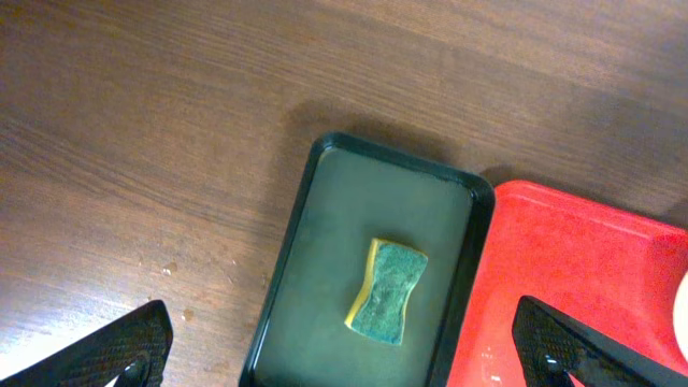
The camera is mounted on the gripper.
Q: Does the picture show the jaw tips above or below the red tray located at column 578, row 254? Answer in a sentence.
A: In the picture, the jaw tips are below the red tray located at column 578, row 254.
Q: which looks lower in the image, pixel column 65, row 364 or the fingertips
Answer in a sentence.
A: In the image, pixel column 65, row 364 appears lower than the fingertips.
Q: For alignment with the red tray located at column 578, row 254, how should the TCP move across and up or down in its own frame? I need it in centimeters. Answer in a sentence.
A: It's 25.9 cm to the right and 15.6 cm down in the gripper's frame.
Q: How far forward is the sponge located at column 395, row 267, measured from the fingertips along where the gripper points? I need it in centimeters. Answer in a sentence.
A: Looking down the gripper's axis, the fingertips are behind the sponge located at column 395, row 267 by 20.7 cm.
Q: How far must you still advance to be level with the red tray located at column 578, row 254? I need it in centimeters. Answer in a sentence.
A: The approach-axis offset between the TCP and the red tray located at column 578, row 254 is 24.4 cm.
